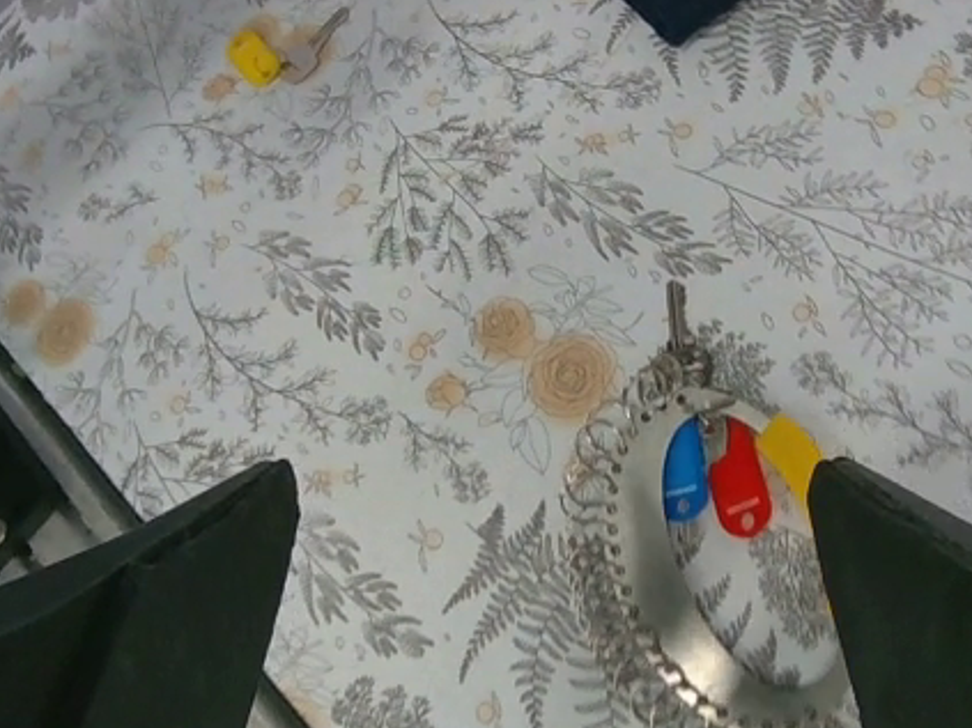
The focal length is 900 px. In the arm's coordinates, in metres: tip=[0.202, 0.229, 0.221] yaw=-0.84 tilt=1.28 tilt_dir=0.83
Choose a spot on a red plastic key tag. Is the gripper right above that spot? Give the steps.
Red plastic key tag: at (738, 481)
Going straight down, the gripper lands at: (731, 618)
Gap right in the picture ~ 0.007 m
Gap up in the picture ~ 0.050 m
Picture right, in the arm's axes = (cos(yaw), sin(yaw)) = (cos(-0.84), sin(-0.84)) = (0.667, -0.745)
Picture up, in the arm's axes = (-sin(yaw), cos(yaw)) = (0.745, 0.667)
Move = gap right * picture right + gap up * picture up = 0.007 * (0.667, -0.745) + 0.050 * (0.745, 0.667) = (0.042, 0.028) m
Goal = tip + move = (0.202, 0.229) + (0.042, 0.028) = (0.244, 0.257) m
Distance to move = sqrt(0.042**2 + 0.028**2) = 0.050 m
Lined up (within 0.02 m)? 0.050 >= 0.02, so no
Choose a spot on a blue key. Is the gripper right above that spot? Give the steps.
Blue key: at (685, 481)
Going straight down, the gripper lands at: (731, 618)
Gap right in the picture ~ -0.013 m
Gap up in the picture ~ 0.052 m
Picture right, in the arm's axes = (cos(yaw), sin(yaw)) = (cos(-0.84), sin(-0.84)) = (0.667, -0.745)
Picture up, in the arm's axes = (-sin(yaw), cos(yaw)) = (0.745, 0.667)
Move = gap right * picture right + gap up * picture up = -0.013 * (0.667, -0.745) + 0.052 * (0.745, 0.667) = (0.030, 0.044) m
Goal = tip + move = (0.202, 0.229) + (0.030, 0.044) = (0.232, 0.273) m
Distance to move = sqrt(0.030**2 + 0.044**2) = 0.053 m
Lined up (within 0.02 m)? 0.053 >= 0.02, so no
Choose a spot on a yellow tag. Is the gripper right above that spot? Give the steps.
Yellow tag: at (784, 444)
Going straight down, the gripper lands at: (731, 618)
Gap right in the picture ~ 0.026 m
Gap up in the picture ~ 0.063 m
Picture right, in the arm's axes = (cos(yaw), sin(yaw)) = (cos(-0.84), sin(-0.84)) = (0.667, -0.745)
Picture up, in the arm's axes = (-sin(yaw), cos(yaw)) = (0.745, 0.667)
Move = gap right * picture right + gap up * picture up = 0.026 * (0.667, -0.745) + 0.063 * (0.745, 0.667) = (0.064, 0.023) m
Goal = tip + move = (0.202, 0.229) + (0.064, 0.023) = (0.266, 0.252) m
Distance to move = sqrt(0.064**2 + 0.023**2) = 0.068 m
Lined up (within 0.02 m)? 0.068 >= 0.02, so no
